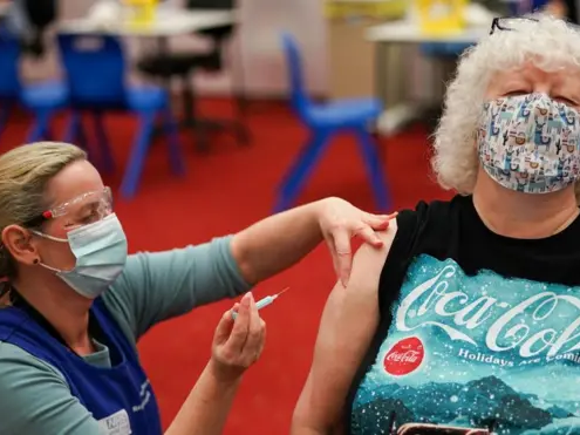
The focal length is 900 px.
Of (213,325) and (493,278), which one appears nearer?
(493,278)

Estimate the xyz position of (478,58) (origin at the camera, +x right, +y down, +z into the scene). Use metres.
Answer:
(0.36, -0.31, 1.72)

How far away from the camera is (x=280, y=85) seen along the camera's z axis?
26.4 feet

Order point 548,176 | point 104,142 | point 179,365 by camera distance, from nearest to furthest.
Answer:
point 548,176, point 179,365, point 104,142

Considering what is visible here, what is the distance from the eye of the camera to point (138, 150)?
560 cm

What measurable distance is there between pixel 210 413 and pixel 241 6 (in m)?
6.85

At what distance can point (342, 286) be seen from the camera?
65.3 inches

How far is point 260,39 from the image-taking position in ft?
26.1

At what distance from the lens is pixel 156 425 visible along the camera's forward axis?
1857 mm

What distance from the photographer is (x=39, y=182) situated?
1.60 metres

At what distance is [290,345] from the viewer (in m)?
3.37

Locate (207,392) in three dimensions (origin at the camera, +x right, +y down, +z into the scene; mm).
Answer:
(-131, 280, 1450)

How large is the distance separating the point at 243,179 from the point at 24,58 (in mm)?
3426

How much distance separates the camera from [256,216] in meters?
4.96

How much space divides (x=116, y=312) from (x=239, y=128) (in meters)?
4.92

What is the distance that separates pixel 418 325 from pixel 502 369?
17cm

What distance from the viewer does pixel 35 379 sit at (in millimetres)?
1486

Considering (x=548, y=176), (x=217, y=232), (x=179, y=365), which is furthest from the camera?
(x=217, y=232)

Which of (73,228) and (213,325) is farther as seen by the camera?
(213,325)

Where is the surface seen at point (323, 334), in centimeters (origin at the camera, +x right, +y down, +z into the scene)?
(6, 22, 166)

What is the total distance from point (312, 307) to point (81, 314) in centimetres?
203

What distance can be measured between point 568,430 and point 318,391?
0.45 metres

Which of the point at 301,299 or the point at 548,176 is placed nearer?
the point at 548,176
